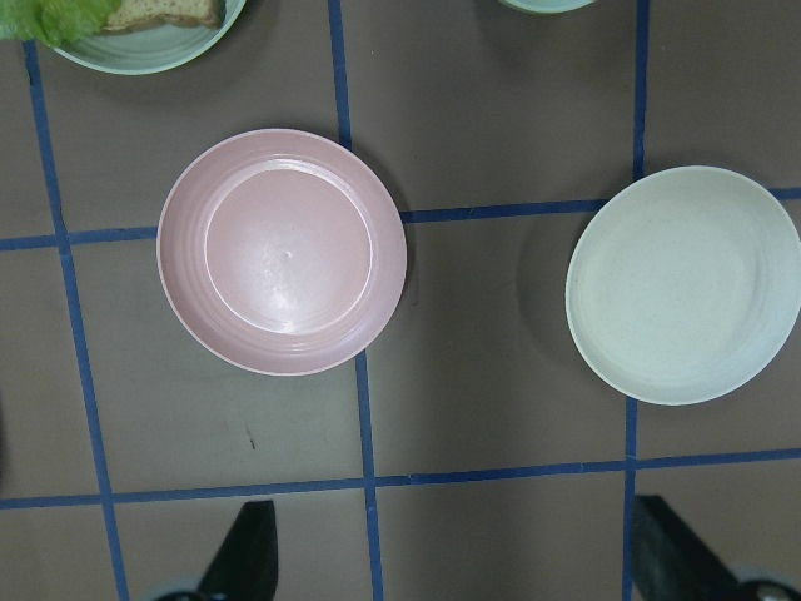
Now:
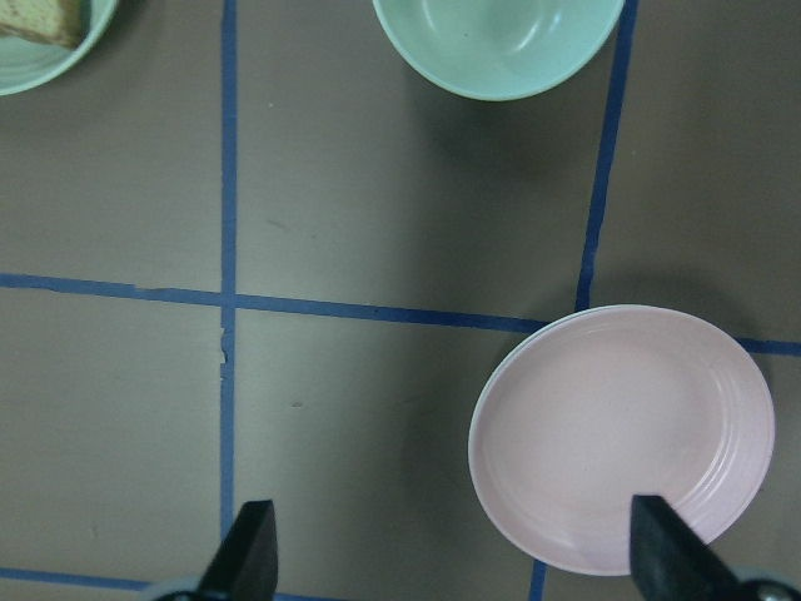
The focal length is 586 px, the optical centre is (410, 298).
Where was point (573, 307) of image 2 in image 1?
[633, 180]
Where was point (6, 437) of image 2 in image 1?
[176, 369]
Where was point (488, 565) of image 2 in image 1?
[589, 418]
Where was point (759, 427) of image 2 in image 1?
[794, 254]
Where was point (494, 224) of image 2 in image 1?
[559, 123]
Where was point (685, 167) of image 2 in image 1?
[703, 53]
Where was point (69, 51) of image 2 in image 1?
[213, 29]
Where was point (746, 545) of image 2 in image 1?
[798, 368]
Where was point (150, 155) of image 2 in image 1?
[279, 108]
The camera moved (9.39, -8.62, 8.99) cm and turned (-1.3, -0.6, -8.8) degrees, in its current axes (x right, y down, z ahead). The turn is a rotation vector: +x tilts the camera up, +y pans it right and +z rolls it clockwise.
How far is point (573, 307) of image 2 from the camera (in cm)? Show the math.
Match in image 1: (633, 180)
Lens distortion: small
Corrected for the turn = (633, 180) rotated by (1.3, 0.6, 8.8) degrees = (658, 202)
Shift in y = 202 − 307 = -105 px
Pixels from centre = 202 − 298 = -96 px
Depth = (focal length × move down − pixels from centre × move ahead) / shift = (586 × (-8.62) − (-96) × 8.99) / (-105) = (-5051.32 − (-863.04)) / (-105) = -4188.28 / (-105) = 39.9 cm
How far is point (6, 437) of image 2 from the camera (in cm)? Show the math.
Match in image 1: (176, 369)
Lens distortion: small
Corrected for the turn = (176, 369) rotated by (1.3, 0.6, 8.8) degrees = (176, 319)
Shift in x = 176 − 6 = 170 px
Pixels from centre = 176 − 410 = -234 px
Depth = (focal length × move right − pixels from centre × move ahead) / shift = (586 × 9.39 − (-234) × 8.99) / 170 = (5502.54 − (-2103.66)) / 170 = 7606.2 / 170 = 44.7 cm
